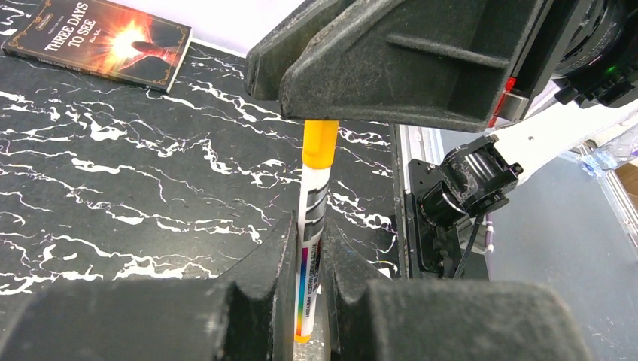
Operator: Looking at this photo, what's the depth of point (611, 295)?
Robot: About 0.537 m.
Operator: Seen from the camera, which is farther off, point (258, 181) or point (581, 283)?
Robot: Point (581, 283).
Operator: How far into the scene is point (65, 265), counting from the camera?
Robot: About 0.316 m.
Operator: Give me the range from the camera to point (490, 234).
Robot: About 0.519 m.
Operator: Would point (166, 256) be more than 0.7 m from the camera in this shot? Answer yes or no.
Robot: No.
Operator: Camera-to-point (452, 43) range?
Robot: About 0.106 m.
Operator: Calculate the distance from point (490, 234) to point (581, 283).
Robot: About 0.180 m.
